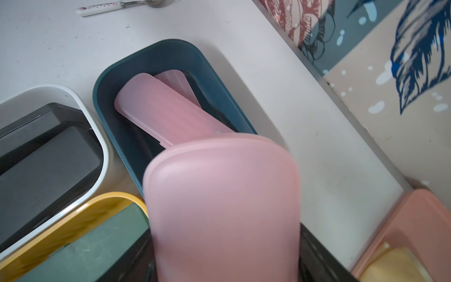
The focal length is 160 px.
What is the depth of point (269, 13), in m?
0.36
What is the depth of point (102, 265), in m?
0.18
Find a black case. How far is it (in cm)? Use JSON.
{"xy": [57, 173], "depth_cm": 19.8}
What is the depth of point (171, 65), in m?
0.28
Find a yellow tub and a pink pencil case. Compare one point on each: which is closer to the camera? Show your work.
Yellow tub: at (102, 207), depth: about 19.5 cm
Pink pencil case: at (169, 116), depth: about 24.6 cm
Depths: 19.5 < 24.6
Closer to the camera: yellow tub
